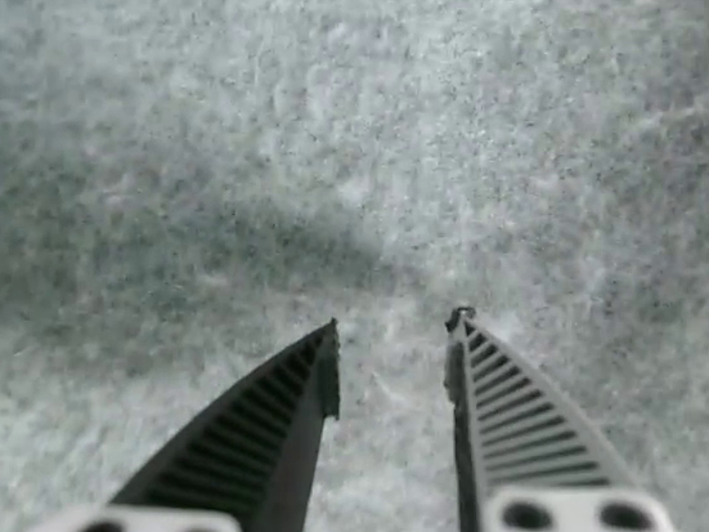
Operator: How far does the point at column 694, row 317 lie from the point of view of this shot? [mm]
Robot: 160
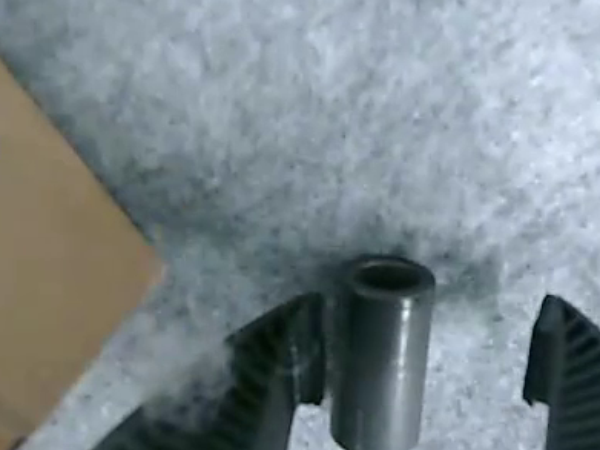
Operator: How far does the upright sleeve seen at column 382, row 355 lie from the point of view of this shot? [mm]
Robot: 123
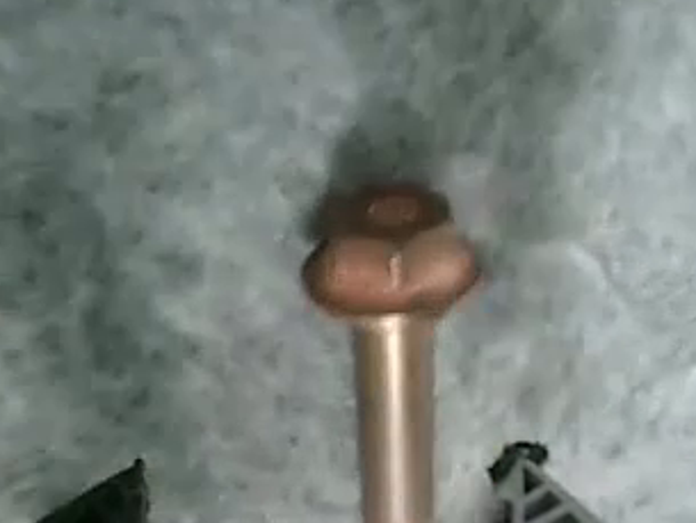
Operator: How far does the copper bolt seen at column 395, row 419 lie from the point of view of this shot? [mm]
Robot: 131
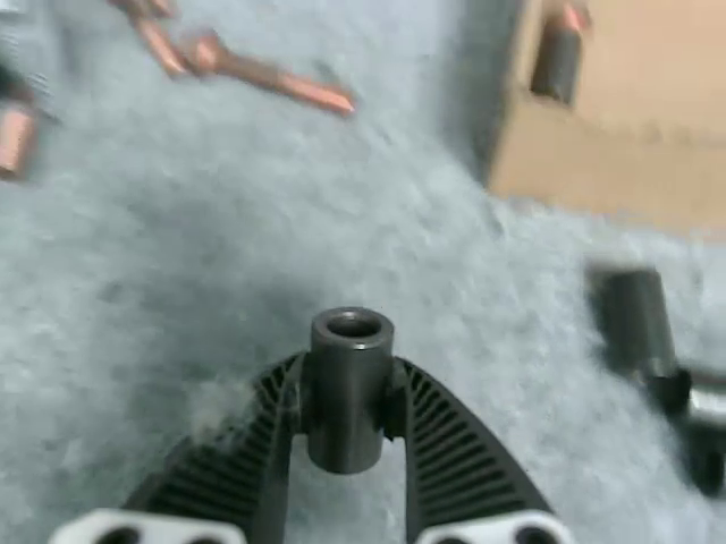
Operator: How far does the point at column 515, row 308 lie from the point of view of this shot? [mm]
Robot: 177
